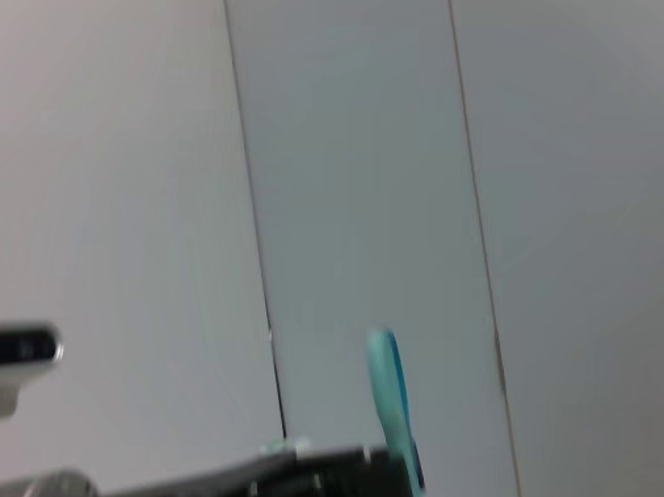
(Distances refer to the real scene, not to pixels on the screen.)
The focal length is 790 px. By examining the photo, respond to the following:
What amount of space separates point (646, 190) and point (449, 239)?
0.20m

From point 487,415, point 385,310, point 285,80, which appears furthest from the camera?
point 285,80

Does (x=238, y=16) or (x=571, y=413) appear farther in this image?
(x=238, y=16)

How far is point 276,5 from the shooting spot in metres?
0.89

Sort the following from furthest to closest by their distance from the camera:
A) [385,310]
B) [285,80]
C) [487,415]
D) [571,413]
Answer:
[285,80] → [385,310] → [487,415] → [571,413]

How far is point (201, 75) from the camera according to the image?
96.4cm

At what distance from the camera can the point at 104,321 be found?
2.870 feet

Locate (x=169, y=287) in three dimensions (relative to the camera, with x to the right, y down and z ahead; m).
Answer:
(-0.187, 0.046, 0.921)

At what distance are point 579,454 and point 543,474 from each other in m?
0.04

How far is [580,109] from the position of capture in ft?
1.80

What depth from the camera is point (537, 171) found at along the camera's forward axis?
0.59 metres

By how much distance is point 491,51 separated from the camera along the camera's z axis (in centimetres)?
61.5

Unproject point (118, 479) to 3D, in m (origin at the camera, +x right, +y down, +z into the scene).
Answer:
(-0.231, 0.250, 0.867)

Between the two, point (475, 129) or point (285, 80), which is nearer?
point (475, 129)

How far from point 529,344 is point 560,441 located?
0.08 m

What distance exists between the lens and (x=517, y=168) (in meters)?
0.61

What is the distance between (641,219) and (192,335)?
56.4 centimetres

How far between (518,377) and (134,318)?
1.492 feet

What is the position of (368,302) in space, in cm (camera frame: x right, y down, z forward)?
(3.7, 5.5, 80.2)

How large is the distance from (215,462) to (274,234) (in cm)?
27.7

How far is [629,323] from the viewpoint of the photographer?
0.53 meters

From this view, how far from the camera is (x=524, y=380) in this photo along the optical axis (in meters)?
0.62

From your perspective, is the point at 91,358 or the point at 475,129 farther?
the point at 91,358
